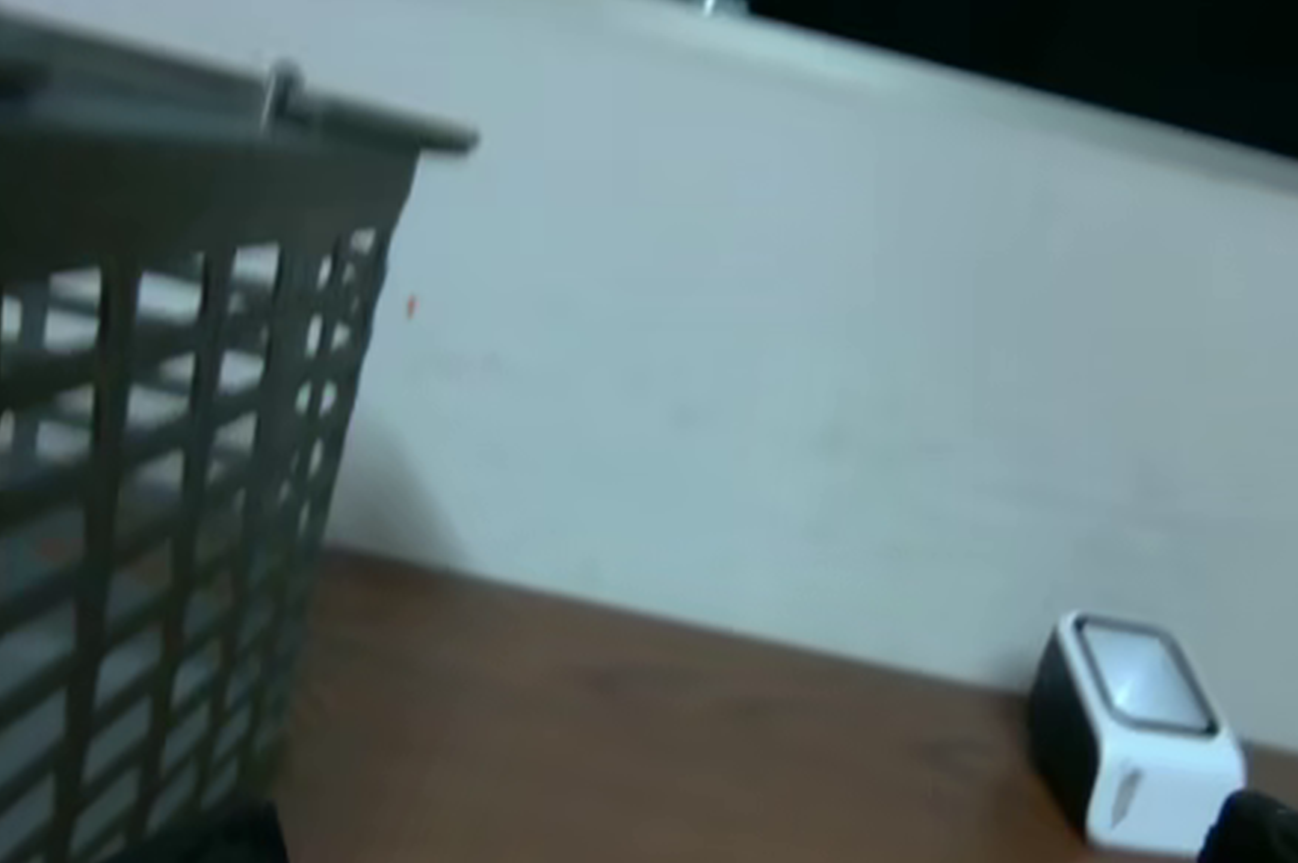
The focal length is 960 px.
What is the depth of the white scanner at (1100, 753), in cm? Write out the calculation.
Actual size ≈ 9.8 cm
Edge pixels: (1048, 787), (1198, 692)
Apparent size = sqrt((1198 - 1048)^2 + (787 - 692)^2) = 178 px
Distance = focal length * actual size / apparent size = 960 * 9.8 / 178 = 52.9 cm
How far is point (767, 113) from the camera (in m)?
0.527
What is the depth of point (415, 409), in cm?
58.1
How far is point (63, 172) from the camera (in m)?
0.151
